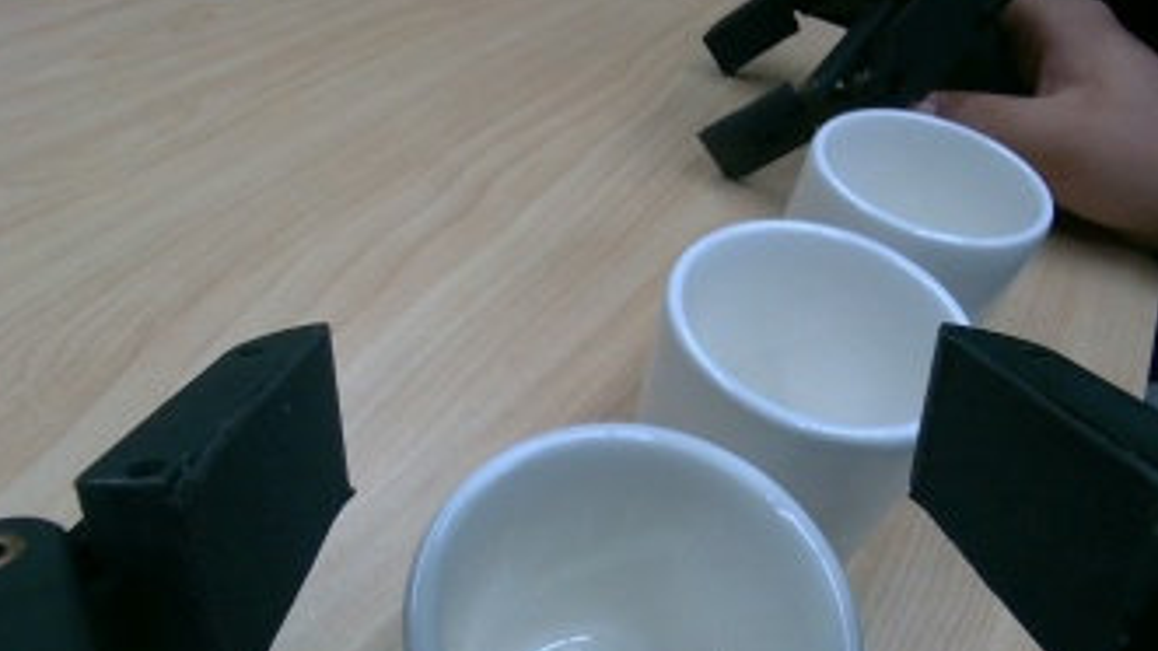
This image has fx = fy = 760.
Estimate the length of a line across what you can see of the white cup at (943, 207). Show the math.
True span ≈ 6.1 cm
Edge pixels: (815, 136), (1029, 255)
Span in the image = √((1029 − 815)² + (255 − 136)²) = 245 px
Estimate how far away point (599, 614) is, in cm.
15.6
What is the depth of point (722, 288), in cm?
16.9
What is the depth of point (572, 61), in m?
0.367
